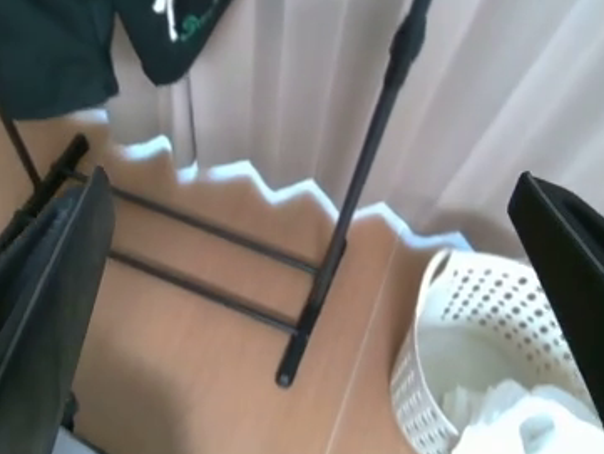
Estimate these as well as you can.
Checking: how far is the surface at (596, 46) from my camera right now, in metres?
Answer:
0.853 metres.
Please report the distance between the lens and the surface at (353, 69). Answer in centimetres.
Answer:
107.5 centimetres.
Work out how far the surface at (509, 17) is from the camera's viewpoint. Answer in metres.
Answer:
0.884 metres.
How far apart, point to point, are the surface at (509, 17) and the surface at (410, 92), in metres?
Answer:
0.243 metres.
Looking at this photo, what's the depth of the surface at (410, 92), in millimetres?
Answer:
1082 millimetres.
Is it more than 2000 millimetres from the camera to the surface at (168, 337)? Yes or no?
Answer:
No.
